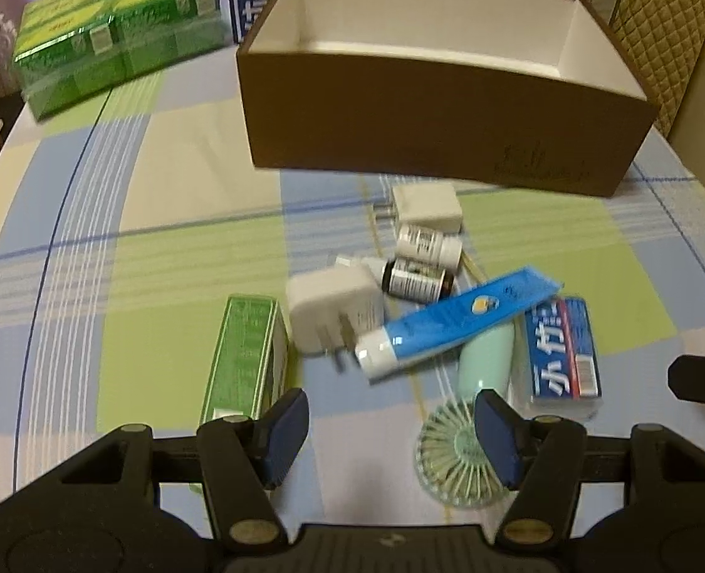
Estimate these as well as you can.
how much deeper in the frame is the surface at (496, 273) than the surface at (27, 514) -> 291 millimeters.
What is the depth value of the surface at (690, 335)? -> 309 millimeters.
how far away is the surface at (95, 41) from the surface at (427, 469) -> 542 millimeters.
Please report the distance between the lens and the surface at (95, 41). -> 425 millimeters.
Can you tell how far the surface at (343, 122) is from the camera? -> 357 millimeters.
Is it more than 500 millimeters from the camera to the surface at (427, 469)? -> No.
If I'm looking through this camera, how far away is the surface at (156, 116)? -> 456 millimeters.
